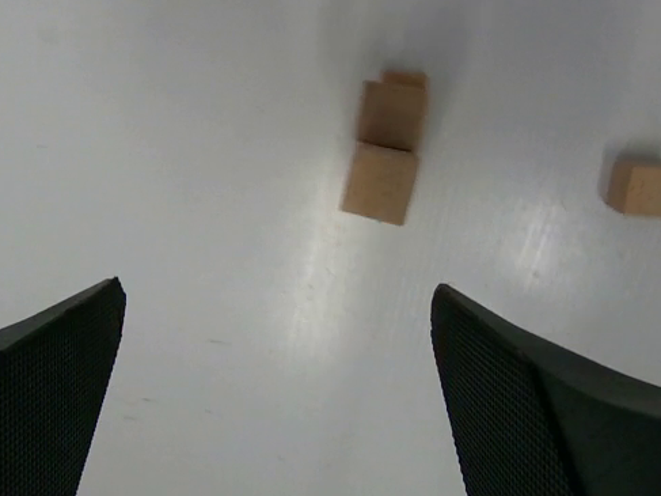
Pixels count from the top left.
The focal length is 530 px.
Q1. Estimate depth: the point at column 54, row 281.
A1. 44.2 cm

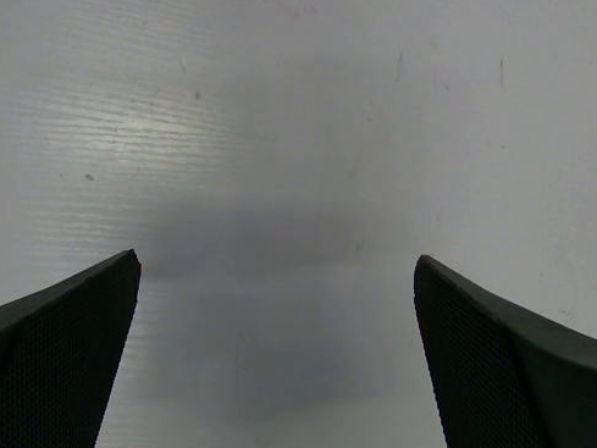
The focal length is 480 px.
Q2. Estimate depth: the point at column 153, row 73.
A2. 22.9 cm

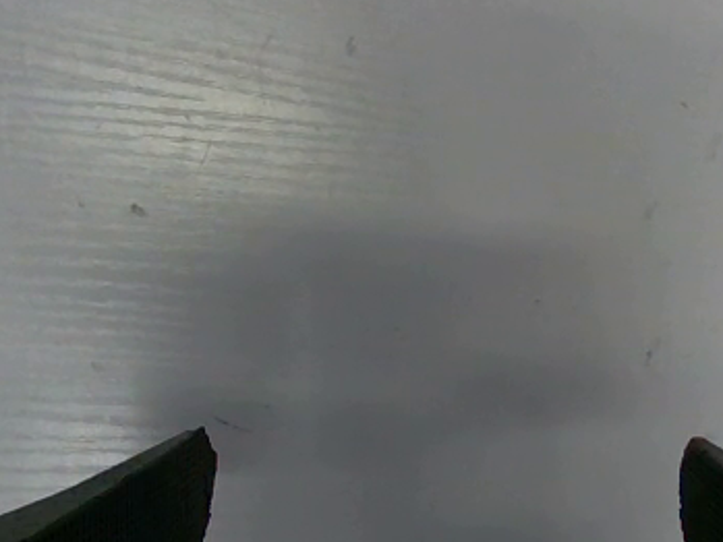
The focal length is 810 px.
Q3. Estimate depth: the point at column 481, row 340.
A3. 21.7 cm

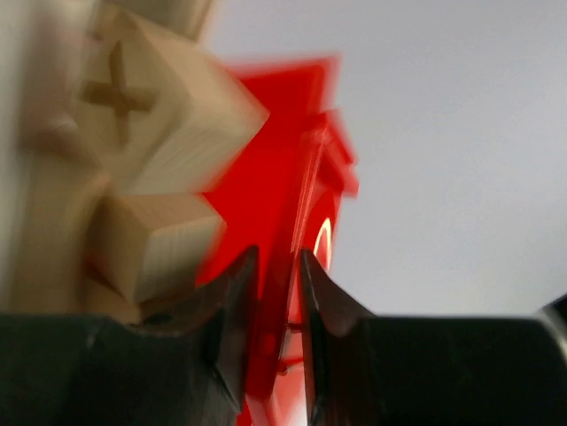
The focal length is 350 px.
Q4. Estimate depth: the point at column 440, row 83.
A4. 39.7 cm

